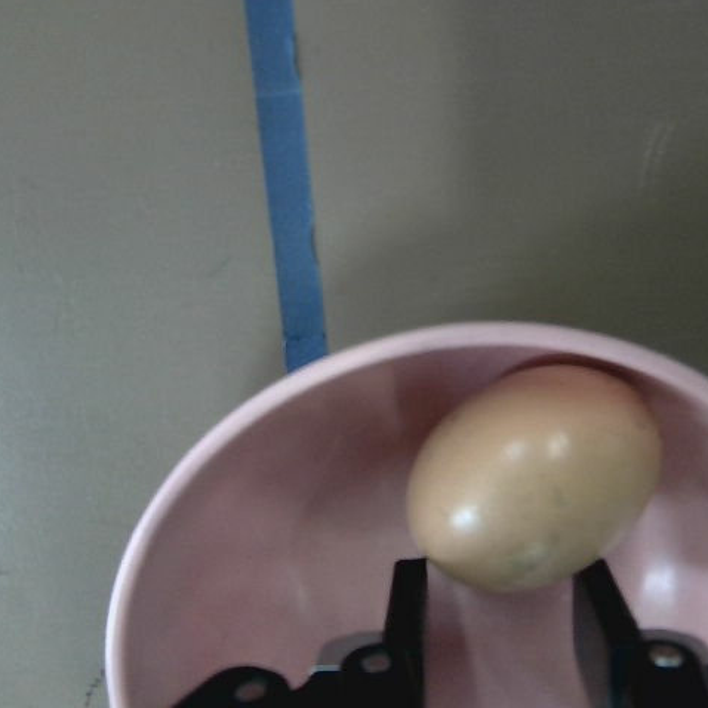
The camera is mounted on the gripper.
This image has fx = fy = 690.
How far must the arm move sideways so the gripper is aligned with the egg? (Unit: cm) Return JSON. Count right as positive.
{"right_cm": 0.6}
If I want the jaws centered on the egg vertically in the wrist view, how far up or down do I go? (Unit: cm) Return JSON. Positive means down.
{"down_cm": -3.7}
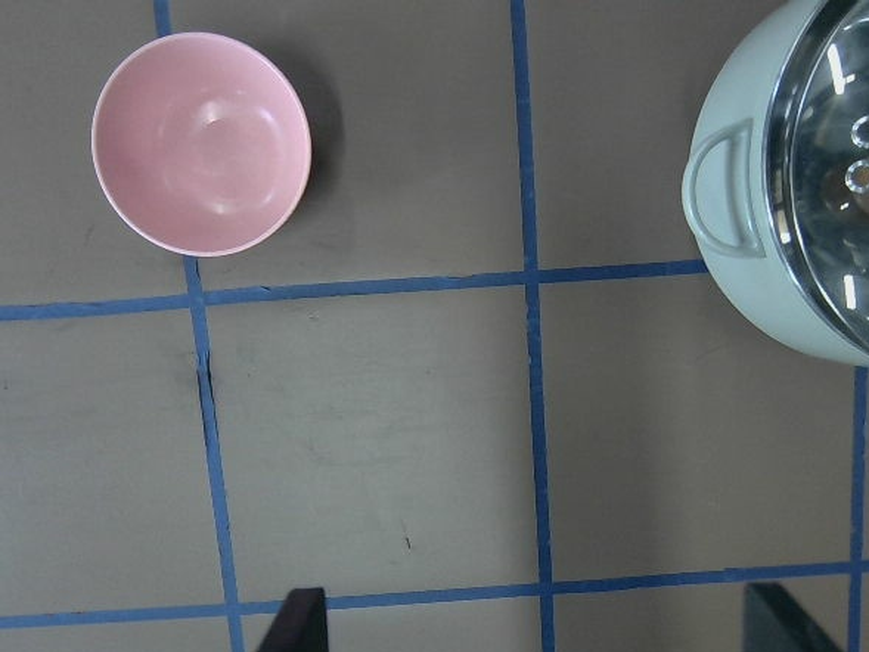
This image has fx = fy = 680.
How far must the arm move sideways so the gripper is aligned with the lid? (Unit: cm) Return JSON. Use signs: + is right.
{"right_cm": 22.6}
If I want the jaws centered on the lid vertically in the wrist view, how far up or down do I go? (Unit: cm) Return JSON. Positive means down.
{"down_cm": -13.7}
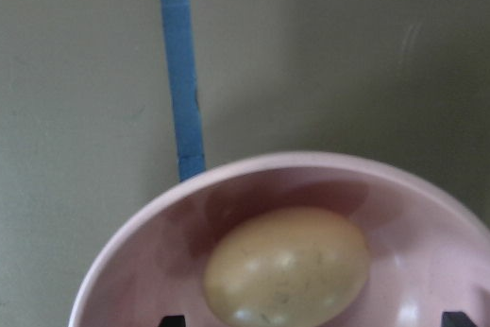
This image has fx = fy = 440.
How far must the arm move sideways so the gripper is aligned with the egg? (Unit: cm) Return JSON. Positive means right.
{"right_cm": -0.9}
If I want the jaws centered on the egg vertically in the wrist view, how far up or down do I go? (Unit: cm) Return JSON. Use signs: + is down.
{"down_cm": -2.6}
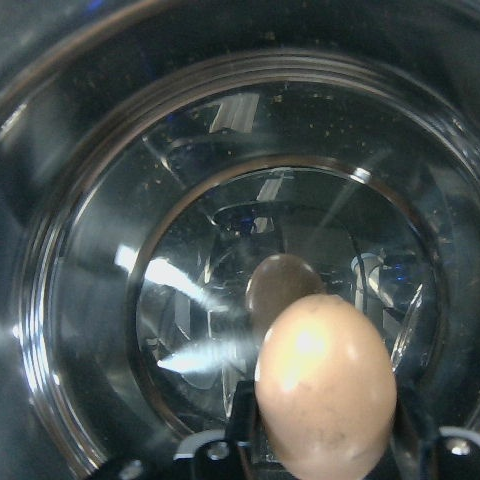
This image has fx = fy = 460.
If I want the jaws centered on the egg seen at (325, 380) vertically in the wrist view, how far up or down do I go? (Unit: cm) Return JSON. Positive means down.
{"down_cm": -2.4}
